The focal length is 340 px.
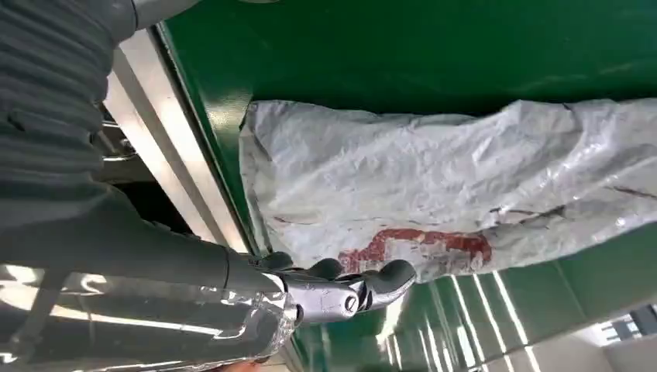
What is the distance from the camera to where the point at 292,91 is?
0.552ft

